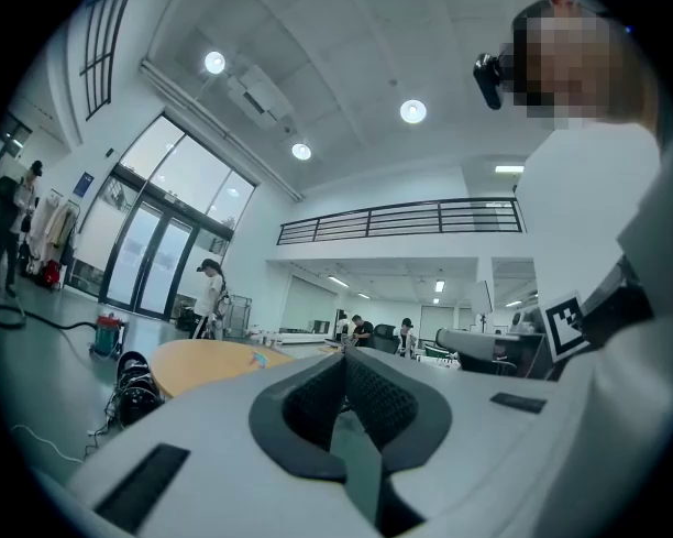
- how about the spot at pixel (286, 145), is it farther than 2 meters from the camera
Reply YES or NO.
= YES
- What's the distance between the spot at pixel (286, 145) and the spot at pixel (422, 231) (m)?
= 4.51
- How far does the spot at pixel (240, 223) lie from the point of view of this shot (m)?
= 3.96
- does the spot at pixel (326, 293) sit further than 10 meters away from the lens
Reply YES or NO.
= NO
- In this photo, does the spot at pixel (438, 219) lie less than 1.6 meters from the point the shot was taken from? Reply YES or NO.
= NO
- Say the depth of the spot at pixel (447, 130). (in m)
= 2.83
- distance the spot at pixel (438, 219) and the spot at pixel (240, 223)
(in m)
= 4.59
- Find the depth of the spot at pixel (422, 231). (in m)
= 2.83
